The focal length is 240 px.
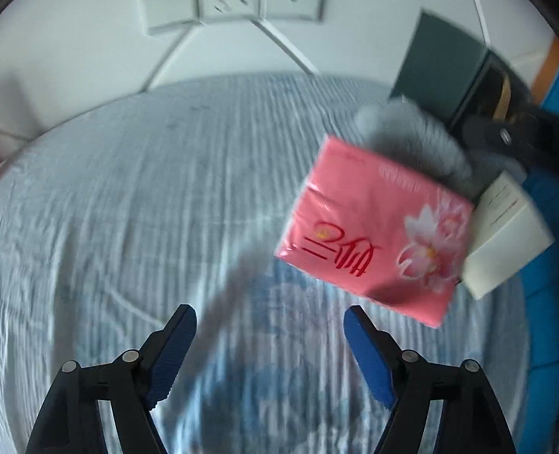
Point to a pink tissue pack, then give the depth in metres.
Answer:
[373,232], 0.115 metres

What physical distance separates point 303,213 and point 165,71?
1.097 ft

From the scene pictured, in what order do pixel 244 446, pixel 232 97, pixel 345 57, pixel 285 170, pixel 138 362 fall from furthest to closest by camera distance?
pixel 345 57, pixel 232 97, pixel 285 170, pixel 244 446, pixel 138 362

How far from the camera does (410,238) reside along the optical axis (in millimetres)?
112

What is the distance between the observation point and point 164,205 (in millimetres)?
181

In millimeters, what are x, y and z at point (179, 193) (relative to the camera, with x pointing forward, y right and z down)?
(187, -84, -29)

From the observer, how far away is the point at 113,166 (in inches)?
7.85

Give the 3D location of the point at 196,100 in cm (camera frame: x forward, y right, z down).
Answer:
(25.8, -10.3, -16.2)

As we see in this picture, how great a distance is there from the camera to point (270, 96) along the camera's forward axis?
0.269m

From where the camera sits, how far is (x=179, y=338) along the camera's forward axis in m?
0.087

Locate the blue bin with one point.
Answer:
(550,273)

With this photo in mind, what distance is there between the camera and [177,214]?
177 mm

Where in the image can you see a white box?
[504, 239]

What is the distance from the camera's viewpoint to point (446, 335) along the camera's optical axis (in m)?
0.145

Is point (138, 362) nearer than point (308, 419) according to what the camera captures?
Yes

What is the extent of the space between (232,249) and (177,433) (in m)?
0.140

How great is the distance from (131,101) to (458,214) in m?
0.395

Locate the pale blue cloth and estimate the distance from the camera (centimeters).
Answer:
(141, 212), 17.5 centimeters

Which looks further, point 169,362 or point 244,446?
point 244,446

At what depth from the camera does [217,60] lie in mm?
282

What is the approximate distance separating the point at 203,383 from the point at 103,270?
4.58 inches
